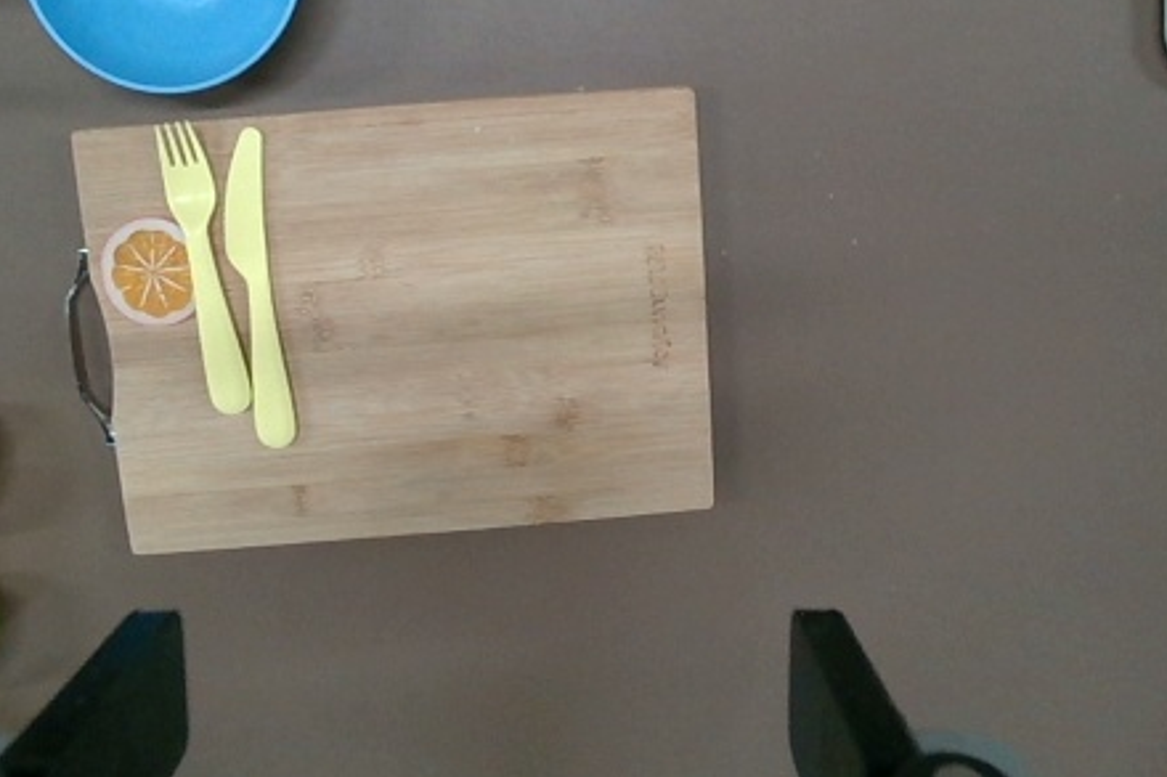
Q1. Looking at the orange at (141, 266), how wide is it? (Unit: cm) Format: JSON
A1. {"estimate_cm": 4.8}

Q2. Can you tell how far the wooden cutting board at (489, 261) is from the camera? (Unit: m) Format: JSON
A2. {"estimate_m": 0.552}

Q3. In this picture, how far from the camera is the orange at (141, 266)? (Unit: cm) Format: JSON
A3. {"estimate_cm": 54.3}

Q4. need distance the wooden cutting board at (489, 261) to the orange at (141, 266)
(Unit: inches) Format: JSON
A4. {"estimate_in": 7.2}

